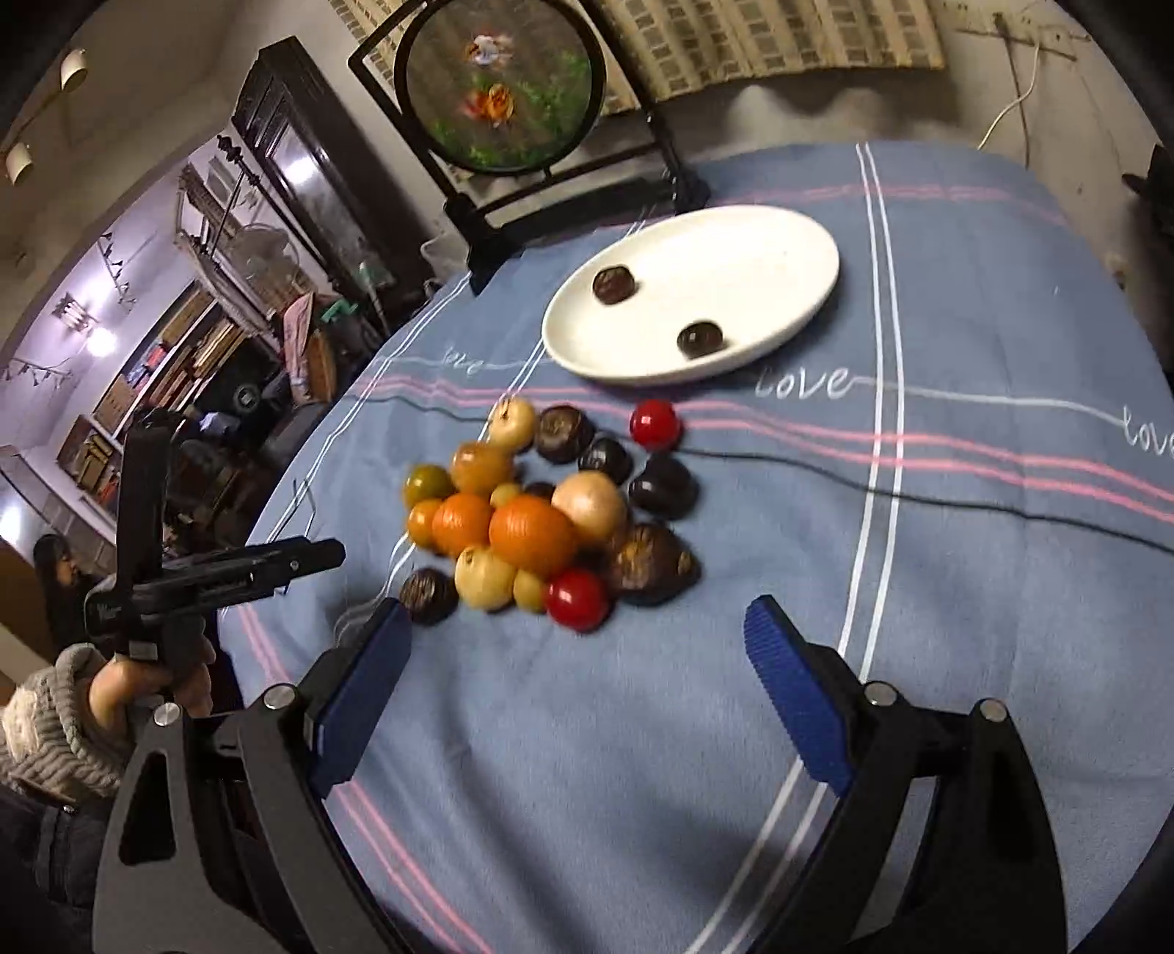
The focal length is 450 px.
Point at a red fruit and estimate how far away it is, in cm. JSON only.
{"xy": [579, 599], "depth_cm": 21.3}
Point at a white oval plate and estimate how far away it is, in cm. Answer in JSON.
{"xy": [734, 265], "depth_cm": 35.6}
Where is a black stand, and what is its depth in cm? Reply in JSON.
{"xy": [507, 95], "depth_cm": 40.8}
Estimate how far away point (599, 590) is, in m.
0.217
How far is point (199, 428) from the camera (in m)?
2.394
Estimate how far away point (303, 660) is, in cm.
30.8
